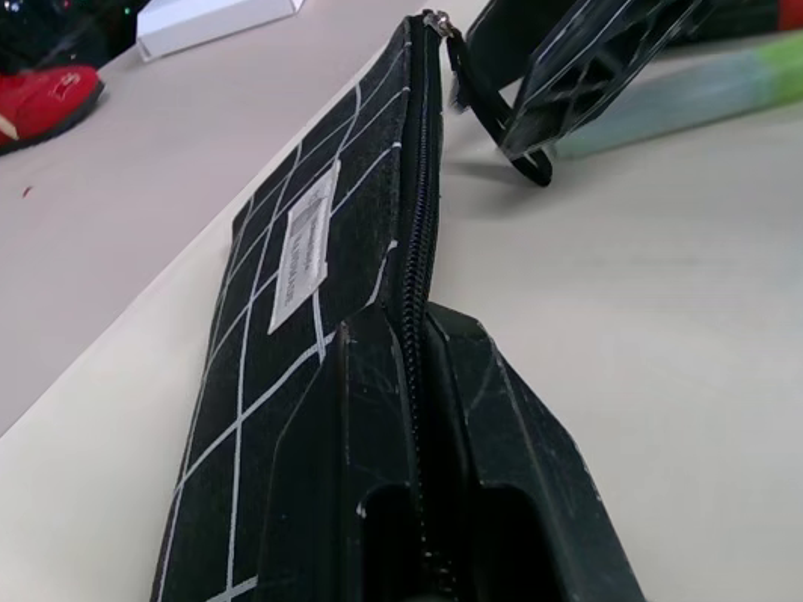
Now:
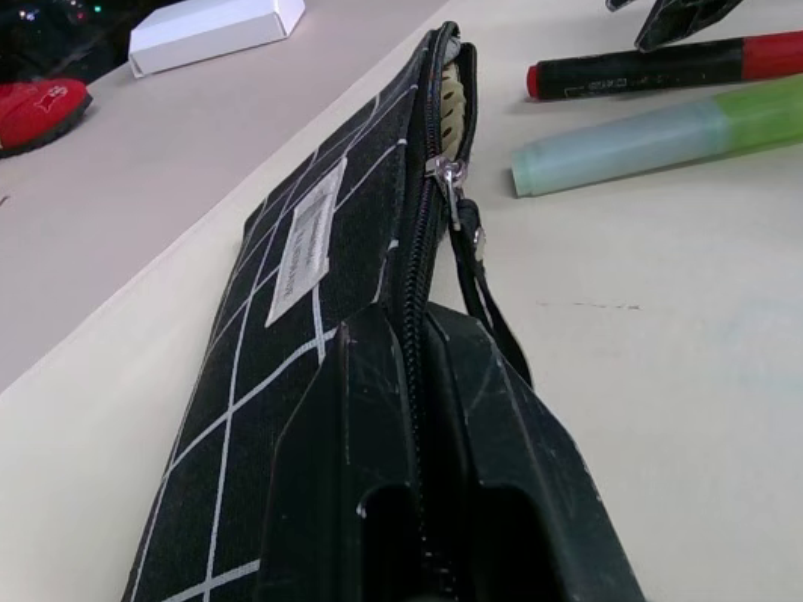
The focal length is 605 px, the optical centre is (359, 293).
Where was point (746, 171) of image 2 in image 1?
[791, 123]
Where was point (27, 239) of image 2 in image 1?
[53, 228]
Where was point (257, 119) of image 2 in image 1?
[274, 97]
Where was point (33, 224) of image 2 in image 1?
[58, 213]
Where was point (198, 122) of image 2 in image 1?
[214, 104]
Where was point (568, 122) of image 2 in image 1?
hidden
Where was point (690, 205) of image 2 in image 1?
[735, 161]
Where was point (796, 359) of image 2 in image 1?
out of view
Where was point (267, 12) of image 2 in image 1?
out of view
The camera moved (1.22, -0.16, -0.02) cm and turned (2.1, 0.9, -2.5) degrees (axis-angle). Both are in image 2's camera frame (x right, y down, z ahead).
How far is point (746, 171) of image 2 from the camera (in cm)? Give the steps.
Match in image 1: (791, 123)
Lens distortion: small
Corrected for the turn = (791, 123) rotated by (-2.1, -0.9, 2.5) degrees = (779, 167)
Shift in x = 779 - 746 = 33 px
Pixels from centre = 779 - 359 = 420 px
Depth = (focal length * move right - pixels from centre * move ahead) / shift = (605 * 1.22 - 420 * (-0.02)) / 33 = (738.1 - (-8.4)) / 33 = 746.5 / 33 = 22.6 cm
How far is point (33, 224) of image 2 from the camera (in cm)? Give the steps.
Match in image 1: (58, 213)
Lens distortion: small
Corrected for the turn = (58, 213) rotated by (-2.1, -0.9, 2.5) degrees = (51, 222)
Shift in x = 51 - 33 = 18 px
Pixels from centre = 51 - 359 = -308 px
Depth = (focal length * move right - pixels from centre * move ahead) / shift = (605 * 1.22 - (-308) * (-0.02)) / 18 = (738.1 - 6.16) / 18 = 731.94 / 18 = 40.7 cm
